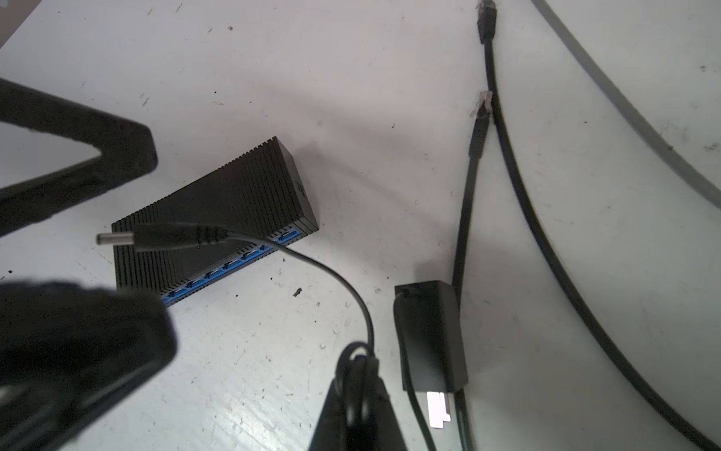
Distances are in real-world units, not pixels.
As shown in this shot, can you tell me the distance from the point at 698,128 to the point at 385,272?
21.2 cm

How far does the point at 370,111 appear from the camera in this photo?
0.234 m

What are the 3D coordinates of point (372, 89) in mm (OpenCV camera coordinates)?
(10, -104, 240)

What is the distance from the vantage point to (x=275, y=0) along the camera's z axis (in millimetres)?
296

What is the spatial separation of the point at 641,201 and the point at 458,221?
0.347ft

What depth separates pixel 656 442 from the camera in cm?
14.7

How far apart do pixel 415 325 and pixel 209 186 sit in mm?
167

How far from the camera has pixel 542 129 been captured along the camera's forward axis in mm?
203

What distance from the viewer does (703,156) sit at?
17.9cm

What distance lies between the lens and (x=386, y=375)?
0.177 meters

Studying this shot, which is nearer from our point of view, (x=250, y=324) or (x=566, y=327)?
(x=566, y=327)

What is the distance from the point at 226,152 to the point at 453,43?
8.12 inches

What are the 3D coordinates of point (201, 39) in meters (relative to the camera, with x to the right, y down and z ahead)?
(-0.165, -0.181, 0.301)

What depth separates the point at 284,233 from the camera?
20.0 centimetres

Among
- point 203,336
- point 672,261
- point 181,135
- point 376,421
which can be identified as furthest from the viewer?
point 181,135

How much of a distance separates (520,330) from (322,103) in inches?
8.27

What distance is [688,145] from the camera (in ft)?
0.600

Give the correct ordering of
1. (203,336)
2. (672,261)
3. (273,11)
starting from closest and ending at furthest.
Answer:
1. (672,261)
2. (203,336)
3. (273,11)

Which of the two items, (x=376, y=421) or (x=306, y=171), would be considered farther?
(x=306, y=171)

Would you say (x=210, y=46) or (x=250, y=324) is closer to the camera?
(x=250, y=324)

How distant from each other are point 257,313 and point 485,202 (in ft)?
0.558

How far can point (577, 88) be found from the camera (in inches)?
8.15

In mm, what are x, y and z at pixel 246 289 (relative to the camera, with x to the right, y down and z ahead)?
(-82, 43, 210)
